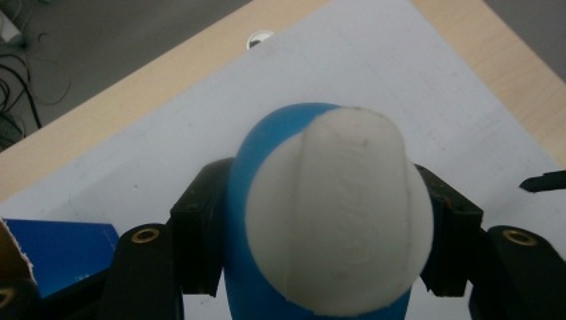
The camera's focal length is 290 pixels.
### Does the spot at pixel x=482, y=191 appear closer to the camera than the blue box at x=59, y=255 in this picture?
No.

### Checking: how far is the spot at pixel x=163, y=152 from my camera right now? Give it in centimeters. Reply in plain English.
Looking through the camera, the spot at pixel x=163, y=152 is about 42.9 centimeters away.

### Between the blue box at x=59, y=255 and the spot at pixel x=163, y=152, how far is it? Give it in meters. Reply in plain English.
The estimated distance from the blue box at x=59, y=255 to the spot at pixel x=163, y=152 is 0.184 meters.

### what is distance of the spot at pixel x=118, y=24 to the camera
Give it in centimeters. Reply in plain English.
The spot at pixel x=118, y=24 sits 126.6 centimeters from the camera.

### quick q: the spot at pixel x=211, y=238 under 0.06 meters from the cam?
No.

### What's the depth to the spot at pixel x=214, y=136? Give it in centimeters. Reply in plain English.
The spot at pixel x=214, y=136 is at a depth of 43.1 centimeters.

